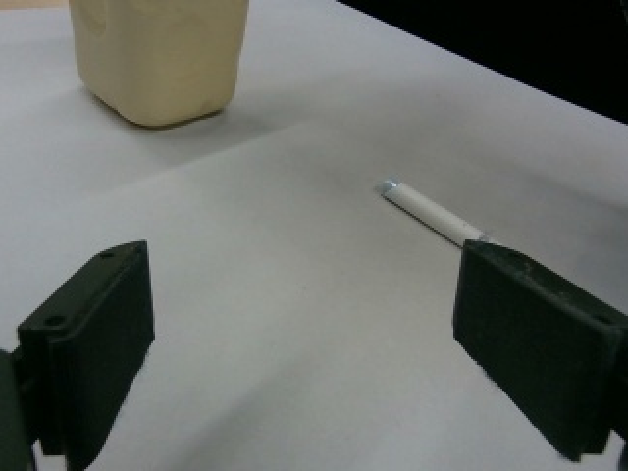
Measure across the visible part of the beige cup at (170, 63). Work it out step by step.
Real size ~ 9.8 cm
Edge pixels: (77, 63), (238, 63)
Size in pixels = 238 - 77 = 161 px
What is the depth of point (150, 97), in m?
0.24
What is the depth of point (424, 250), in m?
0.23
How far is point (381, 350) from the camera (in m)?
0.17
